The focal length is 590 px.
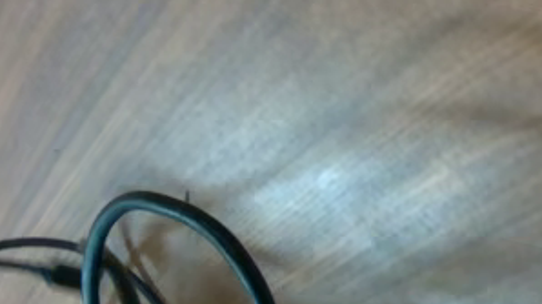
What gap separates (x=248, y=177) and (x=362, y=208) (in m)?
0.065

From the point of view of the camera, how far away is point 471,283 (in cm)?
22.4

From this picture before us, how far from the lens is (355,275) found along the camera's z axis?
261 mm

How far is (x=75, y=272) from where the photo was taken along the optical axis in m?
0.408

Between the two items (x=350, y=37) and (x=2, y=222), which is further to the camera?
(x=2, y=222)

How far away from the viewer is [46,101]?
1.277 ft

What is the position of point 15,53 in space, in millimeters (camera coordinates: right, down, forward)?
(-154, -59, 400)

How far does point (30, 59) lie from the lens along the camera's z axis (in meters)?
0.391

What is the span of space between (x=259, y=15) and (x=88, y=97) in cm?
13.7

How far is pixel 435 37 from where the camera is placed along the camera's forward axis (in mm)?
218

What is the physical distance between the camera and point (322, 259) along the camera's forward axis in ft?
0.890

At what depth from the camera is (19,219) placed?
1.447 ft

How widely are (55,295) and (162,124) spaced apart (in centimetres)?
18.5

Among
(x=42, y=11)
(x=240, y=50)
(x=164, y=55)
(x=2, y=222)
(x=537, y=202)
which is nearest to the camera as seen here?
(x=537, y=202)

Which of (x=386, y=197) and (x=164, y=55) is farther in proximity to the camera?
(x=164, y=55)

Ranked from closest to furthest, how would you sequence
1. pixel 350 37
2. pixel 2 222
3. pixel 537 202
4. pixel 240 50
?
pixel 537 202 → pixel 350 37 → pixel 240 50 → pixel 2 222

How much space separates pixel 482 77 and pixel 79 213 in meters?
0.276

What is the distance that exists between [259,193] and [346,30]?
0.301ft

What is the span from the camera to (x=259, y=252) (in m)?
0.298

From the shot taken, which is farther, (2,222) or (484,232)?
(2,222)

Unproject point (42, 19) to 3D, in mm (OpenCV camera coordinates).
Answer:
(-128, -75, 374)

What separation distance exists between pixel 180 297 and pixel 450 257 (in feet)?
0.571

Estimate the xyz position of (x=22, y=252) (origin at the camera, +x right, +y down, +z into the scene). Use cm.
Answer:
(-17.5, 7.3, 45.0)
